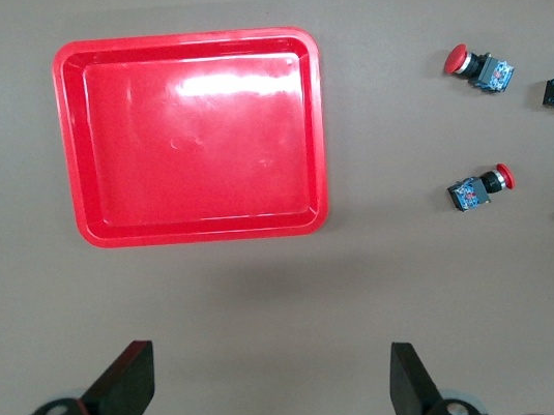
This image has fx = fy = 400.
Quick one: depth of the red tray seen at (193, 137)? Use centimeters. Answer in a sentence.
Looking through the camera, the red tray seen at (193, 137) is about 54.1 cm away.

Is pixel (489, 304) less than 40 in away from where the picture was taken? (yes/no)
yes

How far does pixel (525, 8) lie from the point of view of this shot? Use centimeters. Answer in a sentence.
Pixel (525, 8) has a depth from the camera of 49.7 cm.

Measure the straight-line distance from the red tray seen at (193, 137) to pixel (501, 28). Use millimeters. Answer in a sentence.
The direct distance between the red tray seen at (193, 137) and pixel (501, 28) works out to 432 mm.

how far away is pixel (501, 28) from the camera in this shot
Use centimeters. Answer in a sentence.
Looking through the camera, pixel (501, 28) is about 50.2 cm away.

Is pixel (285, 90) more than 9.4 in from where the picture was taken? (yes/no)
yes

